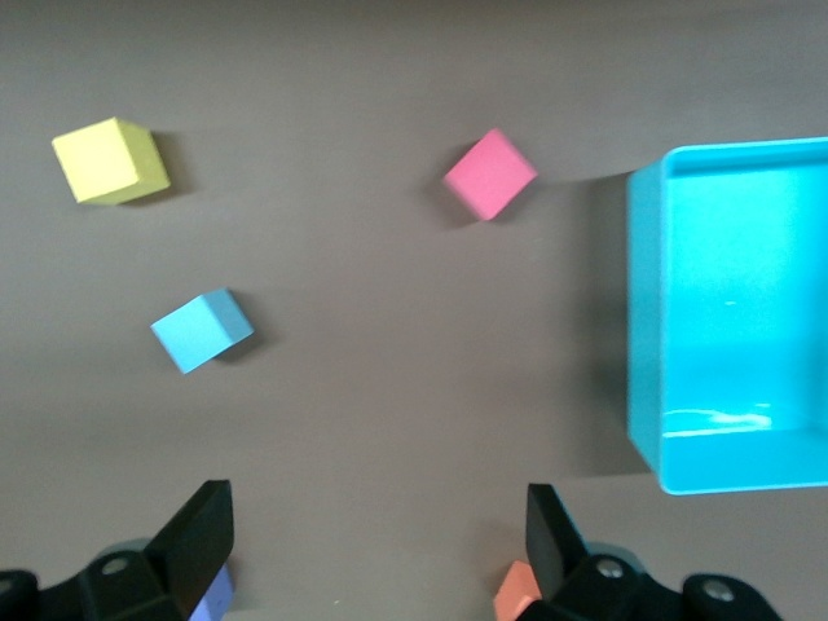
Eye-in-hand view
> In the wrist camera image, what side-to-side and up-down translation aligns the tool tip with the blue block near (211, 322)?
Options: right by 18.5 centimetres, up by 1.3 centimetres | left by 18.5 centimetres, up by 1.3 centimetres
left by 18.5 centimetres, up by 1.3 centimetres
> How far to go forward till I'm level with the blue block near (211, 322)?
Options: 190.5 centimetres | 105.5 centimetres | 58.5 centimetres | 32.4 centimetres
32.4 centimetres
